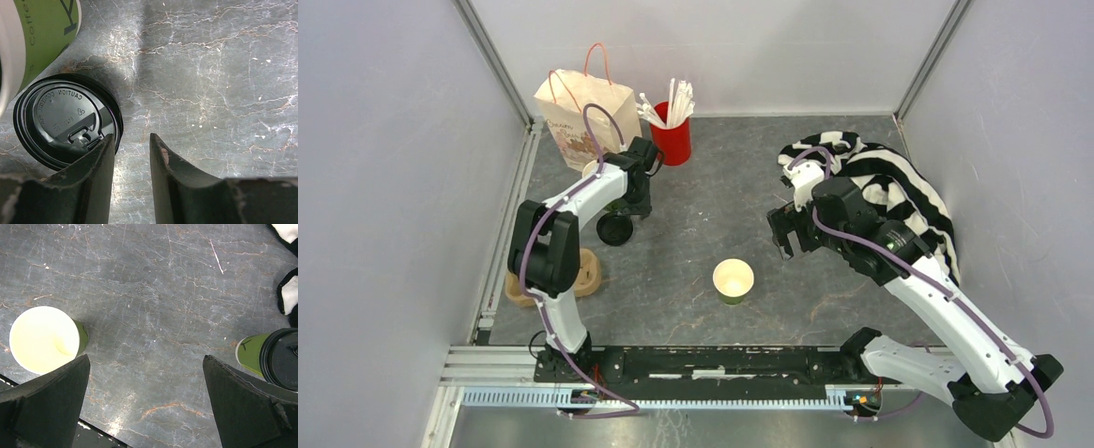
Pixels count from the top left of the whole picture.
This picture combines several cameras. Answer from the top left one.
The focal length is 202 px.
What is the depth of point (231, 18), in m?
0.146
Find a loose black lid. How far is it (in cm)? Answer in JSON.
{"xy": [64, 119], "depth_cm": 18.4}
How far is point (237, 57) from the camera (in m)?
0.158
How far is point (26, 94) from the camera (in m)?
0.166
